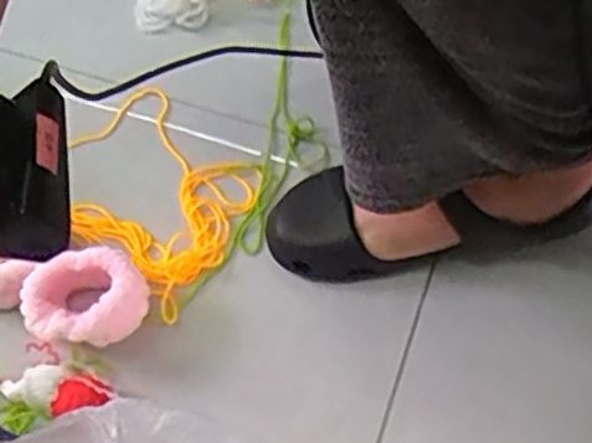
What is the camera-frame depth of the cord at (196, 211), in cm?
61.8
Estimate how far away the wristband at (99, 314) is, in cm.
54.1
